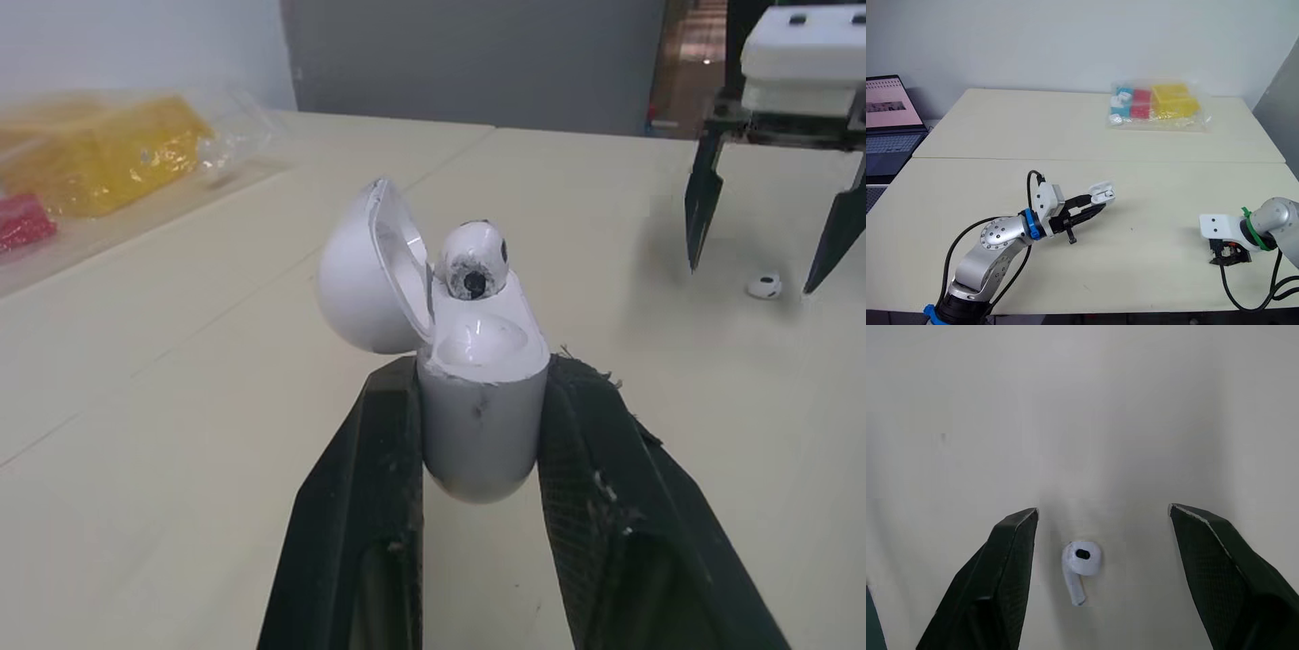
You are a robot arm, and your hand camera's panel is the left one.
quick q: the white earbud case at [477, 355] under 16 cm from the cam?
Answer: yes
For this image, determine the depth of the spot at pixel [745, 116]. In centimetres, please. Round it.
Answer: 25 cm
The lid at [359, 285] and the spot at pixel [161, 116]: which one is nearer to the camera?
Answer: the lid at [359, 285]
